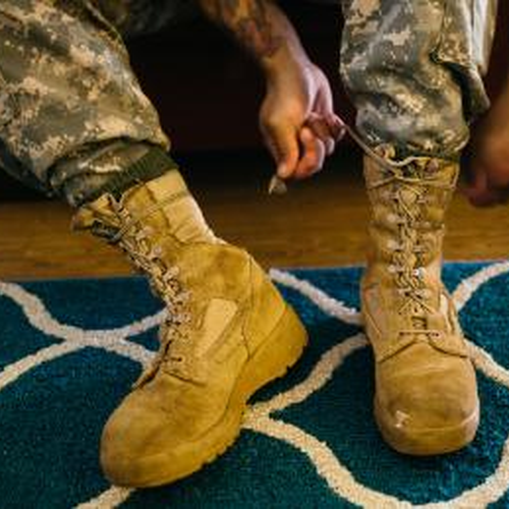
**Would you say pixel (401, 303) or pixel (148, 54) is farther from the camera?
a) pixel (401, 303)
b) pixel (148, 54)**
b) pixel (148, 54)

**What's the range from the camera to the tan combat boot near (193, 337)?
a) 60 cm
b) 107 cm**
b) 107 cm

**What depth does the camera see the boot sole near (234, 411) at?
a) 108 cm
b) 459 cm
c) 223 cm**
a) 108 cm

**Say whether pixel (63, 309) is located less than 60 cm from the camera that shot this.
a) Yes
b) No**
b) No

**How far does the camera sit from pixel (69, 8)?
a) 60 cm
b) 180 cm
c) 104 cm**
c) 104 cm

